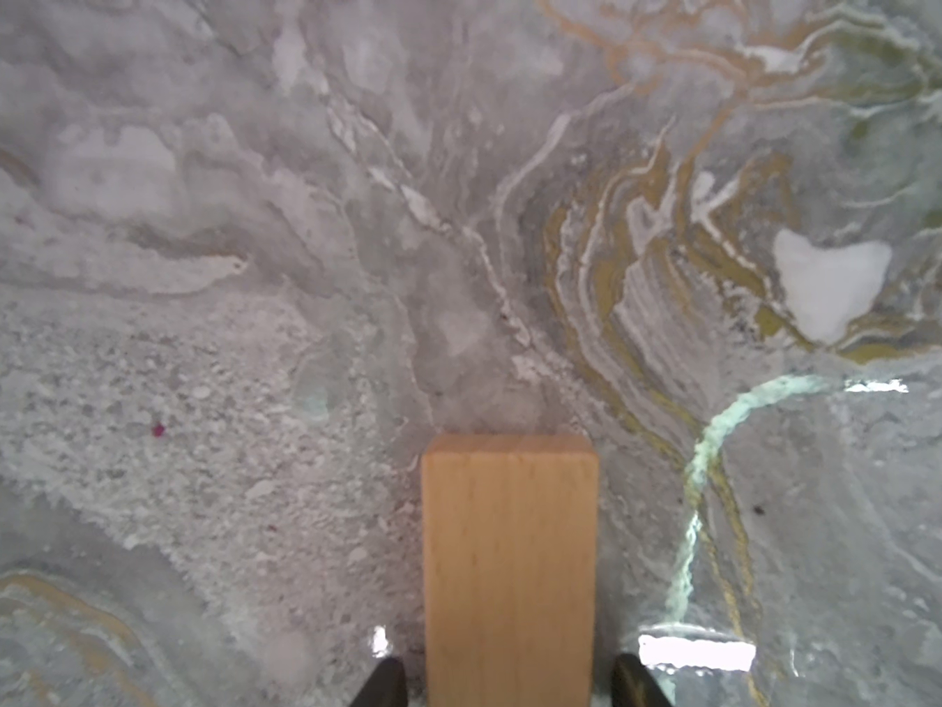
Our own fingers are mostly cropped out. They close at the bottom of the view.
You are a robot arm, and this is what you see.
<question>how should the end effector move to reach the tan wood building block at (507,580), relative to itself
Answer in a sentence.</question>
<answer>It needs 0.0 cm left, 2.9 cm up and 0.4 cm back.</answer>
